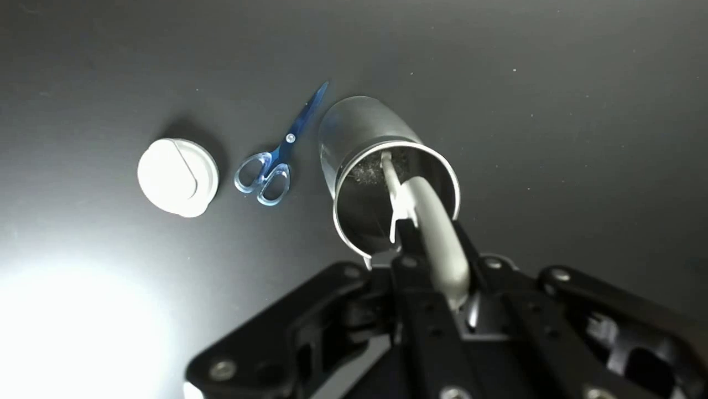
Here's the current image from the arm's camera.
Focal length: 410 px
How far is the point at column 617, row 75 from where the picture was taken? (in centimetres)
Somewhere near 48.8 centimetres.
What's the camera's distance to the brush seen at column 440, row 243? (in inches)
Estimated at 5.6 inches.
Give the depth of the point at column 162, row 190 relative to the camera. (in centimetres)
46.4 centimetres, roughly.
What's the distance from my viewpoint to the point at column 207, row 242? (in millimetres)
Roughly 510 millimetres from the viewpoint.
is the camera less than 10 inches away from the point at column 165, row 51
no
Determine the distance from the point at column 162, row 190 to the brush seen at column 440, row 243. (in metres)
Just about 0.409 metres.
